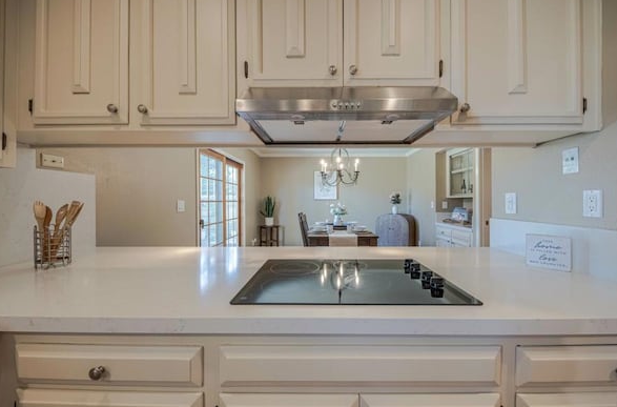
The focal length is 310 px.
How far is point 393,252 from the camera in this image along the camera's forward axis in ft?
5.64

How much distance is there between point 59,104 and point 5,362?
0.88 metres

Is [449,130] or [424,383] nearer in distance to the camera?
[424,383]

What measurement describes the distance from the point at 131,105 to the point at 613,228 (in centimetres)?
179

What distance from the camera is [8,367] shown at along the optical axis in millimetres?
819

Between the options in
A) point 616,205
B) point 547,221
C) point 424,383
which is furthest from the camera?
point 547,221

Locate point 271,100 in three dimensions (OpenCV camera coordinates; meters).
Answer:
(-0.12, -0.33, 1.02)

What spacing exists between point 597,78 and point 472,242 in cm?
306

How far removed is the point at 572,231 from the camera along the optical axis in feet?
4.05

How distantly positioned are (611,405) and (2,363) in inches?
61.3

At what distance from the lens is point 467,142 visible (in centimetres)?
147

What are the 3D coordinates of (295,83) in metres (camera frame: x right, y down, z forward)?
(-0.05, -0.44, 1.17)

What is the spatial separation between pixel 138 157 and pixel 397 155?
5.59 m

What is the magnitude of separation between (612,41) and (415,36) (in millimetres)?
679

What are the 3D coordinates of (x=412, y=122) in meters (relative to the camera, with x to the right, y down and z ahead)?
(0.39, -0.30, 1.18)

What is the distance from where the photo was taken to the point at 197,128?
121cm

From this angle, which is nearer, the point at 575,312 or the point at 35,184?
the point at 575,312

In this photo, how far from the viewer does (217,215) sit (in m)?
4.40

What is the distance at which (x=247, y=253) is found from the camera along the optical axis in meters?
1.71

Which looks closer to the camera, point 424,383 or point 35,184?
point 424,383

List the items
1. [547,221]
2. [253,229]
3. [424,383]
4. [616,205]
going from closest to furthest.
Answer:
[424,383] < [616,205] < [547,221] < [253,229]

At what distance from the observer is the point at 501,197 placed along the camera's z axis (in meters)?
1.70

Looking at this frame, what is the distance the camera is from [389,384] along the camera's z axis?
0.78 metres
